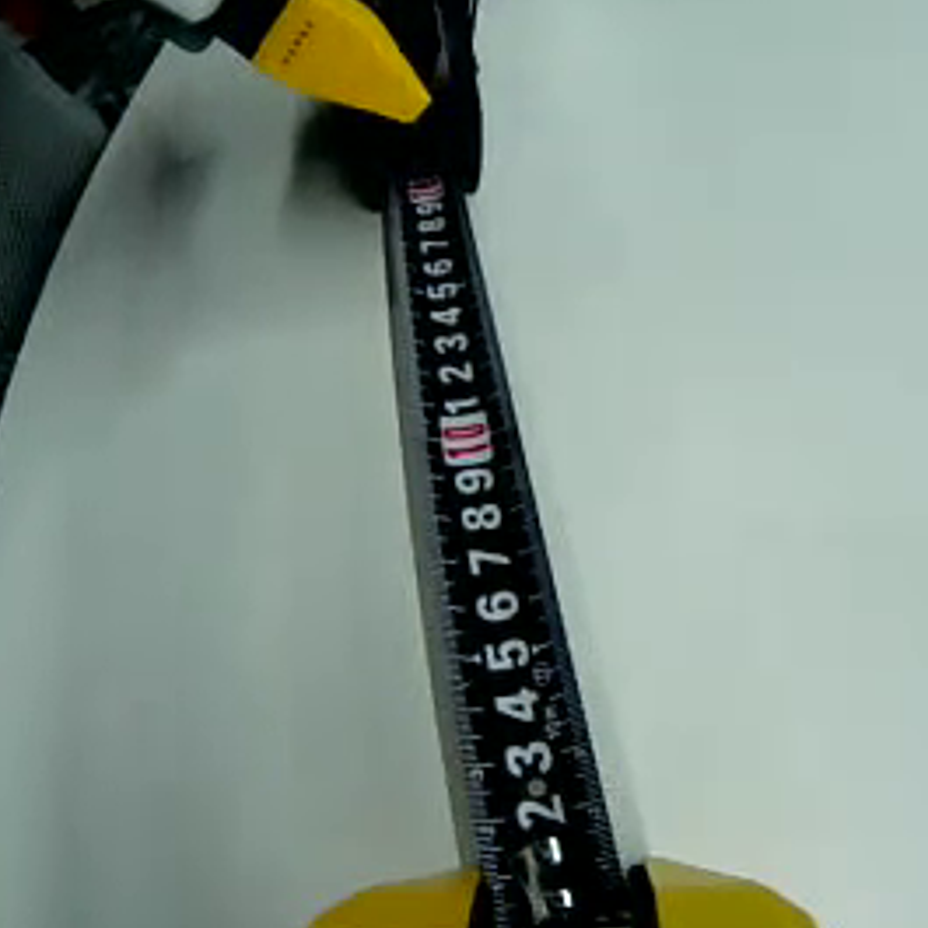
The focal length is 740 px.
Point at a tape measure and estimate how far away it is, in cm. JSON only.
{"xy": [516, 730], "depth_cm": 12.6}
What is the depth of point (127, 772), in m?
0.14
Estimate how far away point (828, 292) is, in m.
0.19
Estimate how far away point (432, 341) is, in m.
0.17
